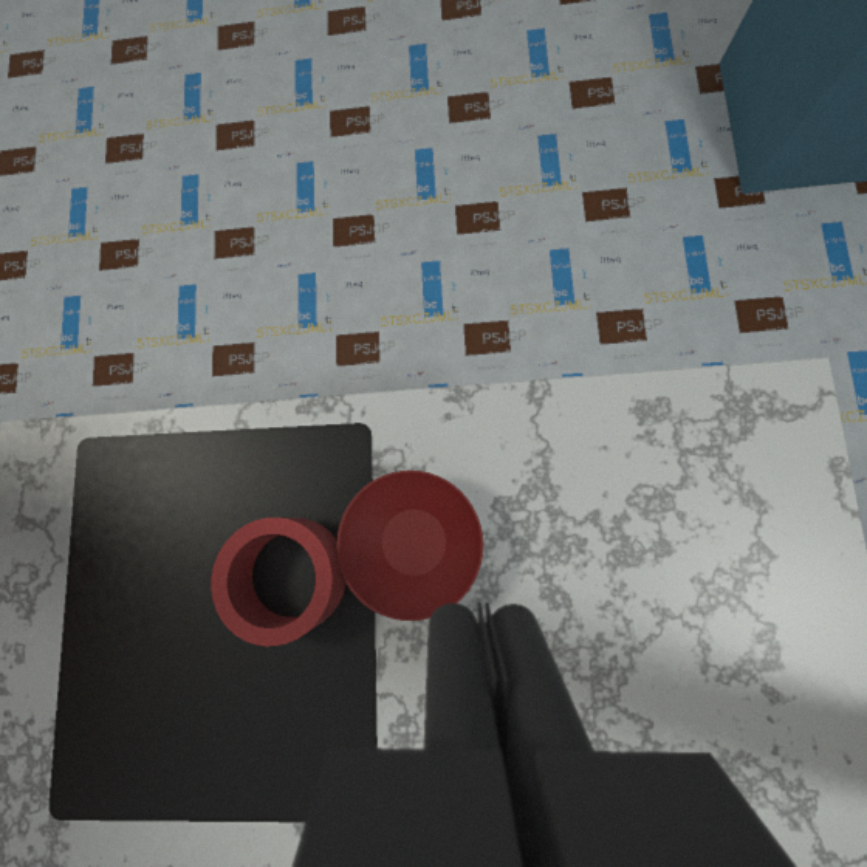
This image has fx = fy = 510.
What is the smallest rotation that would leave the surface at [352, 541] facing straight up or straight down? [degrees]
45 deg
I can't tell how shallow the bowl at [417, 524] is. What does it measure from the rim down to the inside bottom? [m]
0.030 metres
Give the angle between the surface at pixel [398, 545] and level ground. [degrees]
0 deg
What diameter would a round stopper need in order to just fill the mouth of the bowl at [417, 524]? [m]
0.120 metres
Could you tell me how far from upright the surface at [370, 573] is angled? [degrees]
47 deg
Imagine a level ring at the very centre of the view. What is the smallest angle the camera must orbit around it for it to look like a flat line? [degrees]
79 deg
